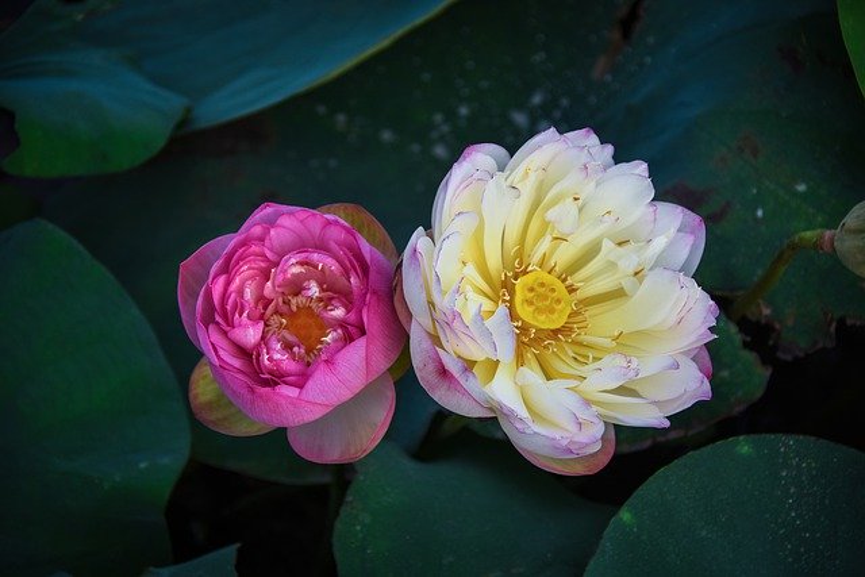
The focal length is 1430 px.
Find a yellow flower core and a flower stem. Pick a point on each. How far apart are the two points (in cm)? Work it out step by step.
Yellow flower core: at (542, 300), depth ≈ 75.6 cm
Flower stem: at (779, 268), depth ≈ 82.1 cm
Offset across the image ≈ 14.2 cm
Depth offset = 82.1 - 75.6 = 6.5 cm
Total distance = √(offset across the image² + depth offset²) = √(14.2² + 6.5²) = 15.6 cm
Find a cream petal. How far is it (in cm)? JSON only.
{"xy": [418, 277], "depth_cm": 69.3}
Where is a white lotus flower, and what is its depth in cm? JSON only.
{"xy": [557, 299], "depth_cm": 75.7}
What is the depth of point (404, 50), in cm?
105.6
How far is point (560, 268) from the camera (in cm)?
76.7
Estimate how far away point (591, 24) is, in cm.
103.7
